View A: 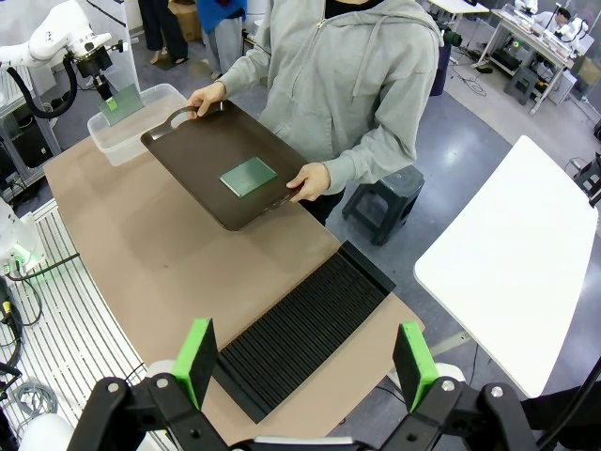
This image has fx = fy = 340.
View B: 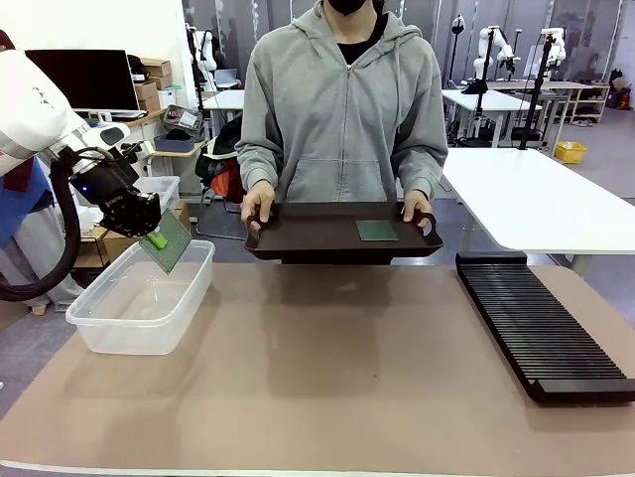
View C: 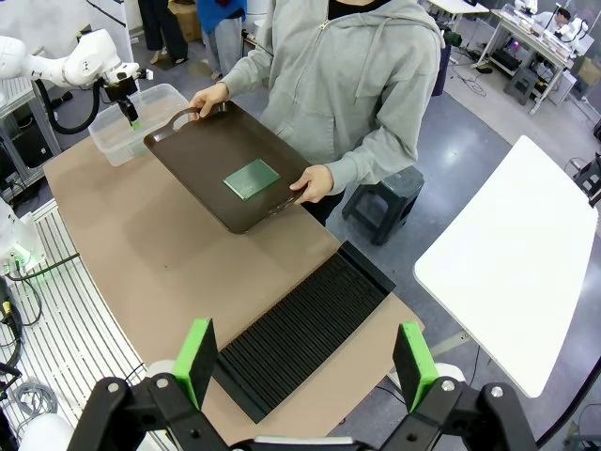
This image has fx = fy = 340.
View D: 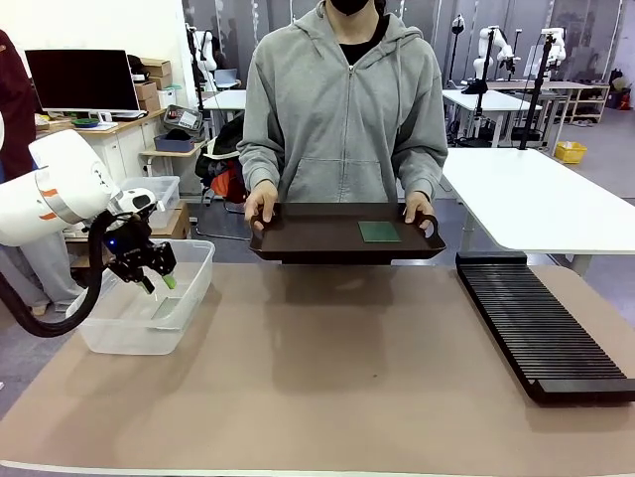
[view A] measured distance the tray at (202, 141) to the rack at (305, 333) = 0.545 m
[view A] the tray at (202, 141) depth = 0.832 m
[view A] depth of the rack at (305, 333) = 0.772 m
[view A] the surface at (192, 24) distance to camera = 2.720 m
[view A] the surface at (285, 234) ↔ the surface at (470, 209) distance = 0.650 m
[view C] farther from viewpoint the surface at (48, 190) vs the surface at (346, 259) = the surface at (48, 190)
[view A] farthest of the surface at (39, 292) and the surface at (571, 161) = the surface at (571, 161)
